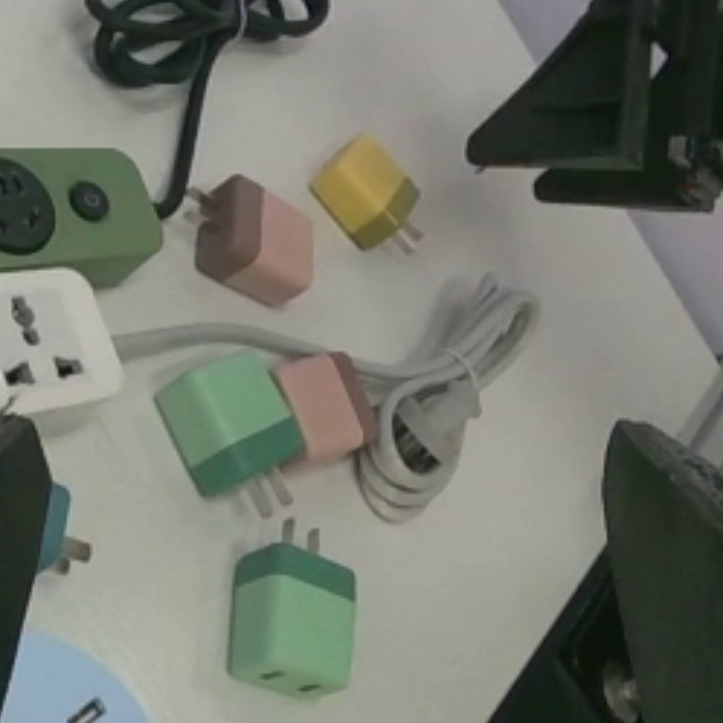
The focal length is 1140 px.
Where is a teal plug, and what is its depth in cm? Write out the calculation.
Position in the image: (225, 413)
Opposite edges: (184, 464), (291, 411)
Apparent size = √((291 − 184)² + (464 − 411)²) = 119 px
Actual size ≈ 4.6 cm
Depth = focal length × actual size ÷ apparent size = 1140 × 4.6 ÷ 119 = 44.1 cm
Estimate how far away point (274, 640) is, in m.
0.39
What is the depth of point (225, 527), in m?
0.43
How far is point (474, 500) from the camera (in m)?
0.55
